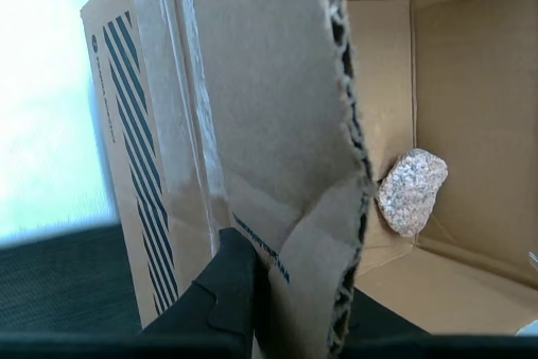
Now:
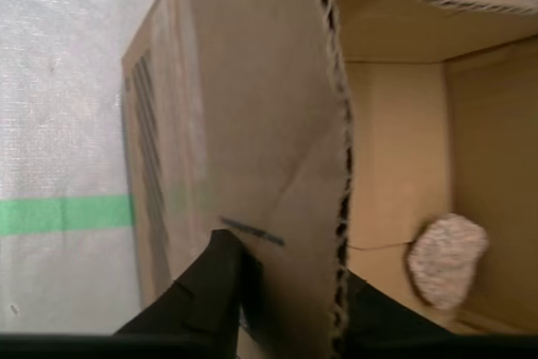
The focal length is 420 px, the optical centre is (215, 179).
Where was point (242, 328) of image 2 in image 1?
moved
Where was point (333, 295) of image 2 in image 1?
on the gripper
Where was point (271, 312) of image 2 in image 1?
on the gripper
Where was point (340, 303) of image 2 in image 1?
on the gripper
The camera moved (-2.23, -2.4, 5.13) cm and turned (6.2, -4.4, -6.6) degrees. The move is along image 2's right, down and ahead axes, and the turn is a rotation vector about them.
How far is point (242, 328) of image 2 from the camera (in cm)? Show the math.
Match in image 1: it moved, so can't triangulate
Depth by eye: about 10.2 cm
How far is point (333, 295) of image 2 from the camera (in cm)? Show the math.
Match in image 1: it moves with the camera, so can't triangulate
Depth by eye: about 6.6 cm
